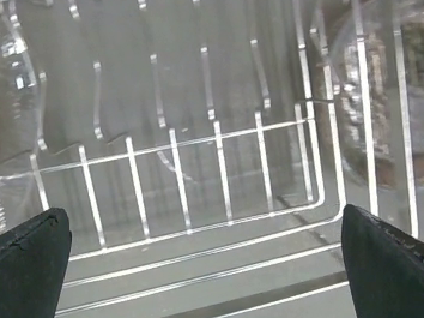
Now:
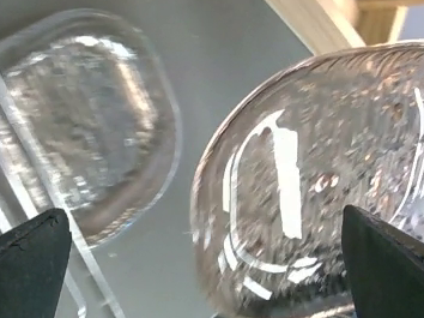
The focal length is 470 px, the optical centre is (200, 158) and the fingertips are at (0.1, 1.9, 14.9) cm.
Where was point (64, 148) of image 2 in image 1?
[389, 103]
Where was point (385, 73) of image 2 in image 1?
out of view
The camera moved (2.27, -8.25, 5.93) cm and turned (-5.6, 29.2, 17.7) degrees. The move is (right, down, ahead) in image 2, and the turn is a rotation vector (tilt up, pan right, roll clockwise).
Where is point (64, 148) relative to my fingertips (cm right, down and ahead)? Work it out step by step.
In image 1: (389, 103)
Lens distortion: small
Without the rotation = (389, 103) rotated by (5.6, -29.2, -17.7) degrees = (113, 43)
Parallax in y = 43 − 148 = -105 px
Pixels from centre = 43 − 158 = -115 px
Depth = (focal length × move down − pixels from centre × move ahead) ÷ parallax = (470 × (-8.25) − (-115) × 5.93) ÷ (-105) = (-3877.5 − (-681.95)) ÷ (-105) = -3195.55 ÷ (-105) = 30.4 cm
Right of the camera = (x − centre x) × depth ÷ focal length = (64 − 200) × 30.4 ÷ 470 = -8.8 cm
Down from the camera = (y − centre y) × depth ÷ focal length = (148 − 158) × 30.4 ÷ 470 = -0.6 cm
From the fingertips = (right, down, depth) − fingertips = (-8.8, -0.6, 30.4) − (0.1, 1.9, 14.9) = (-8.9, -2.5, 15.5) cm
Between the fingers? no
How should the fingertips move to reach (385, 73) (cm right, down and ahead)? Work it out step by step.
In image 1: out of view, so can't triangulate
Estimated depth ≈ 18.8 cm
Right of the camera = (x − centre x) × depth ÷ focal length = (385 − 200) × 18.8 ÷ 470 = 7.4 cm
Down from the camera = (y − centre y) × depth ÷ focal length = (73 − 158) × 18.8 ÷ 470 = -3.4 cm
From the fingertips = (right, down, depth) − fingertips = (7.4, -3.4, 18.8) − (0.1, 1.9, 14.9) = (7.3, -5.3, 3.9) cm
Between the fingers? no
